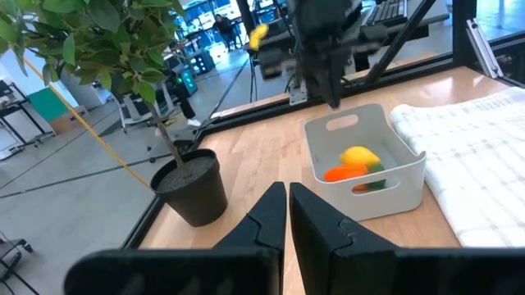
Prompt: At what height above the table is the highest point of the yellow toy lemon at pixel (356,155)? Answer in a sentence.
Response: The top of the yellow toy lemon at pixel (356,155) is 1.6 inches above the table.

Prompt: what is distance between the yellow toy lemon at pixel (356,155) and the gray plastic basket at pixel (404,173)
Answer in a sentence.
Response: Taking depth into account, the yellow toy lemon at pixel (356,155) and the gray plastic basket at pixel (404,173) are 4.8 inches apart.

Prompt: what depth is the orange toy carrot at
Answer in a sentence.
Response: Measured from the camera, the orange toy carrot is 16.0 inches away.

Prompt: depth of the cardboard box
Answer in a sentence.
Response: The camera sees the cardboard box at a depth of 210.1 inches.

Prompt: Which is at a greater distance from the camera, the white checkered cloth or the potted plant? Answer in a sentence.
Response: From the camera's viewpoint, the farther of the white checkered cloth and the potted plant is the white checkered cloth.

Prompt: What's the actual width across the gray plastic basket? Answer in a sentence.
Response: The span of the gray plastic basket from edge to edge is 6.3 inches.

